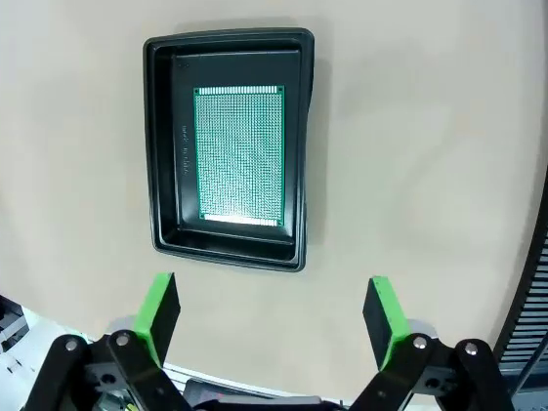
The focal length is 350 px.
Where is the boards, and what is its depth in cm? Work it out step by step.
Position in the image: (239, 154)
Opposite edges: (238, 86), (241, 222)
Apparent size = sqrt((241 - 238)^2 + (222 - 86)^2) = 136 px
Real size ≈ 11.9 cm
Depth = focal length * real size / apparent size = 350 * 11.9 / 136 = 30.6 cm
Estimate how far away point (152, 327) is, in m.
0.103
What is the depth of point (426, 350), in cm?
8.7
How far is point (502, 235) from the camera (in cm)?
25.3
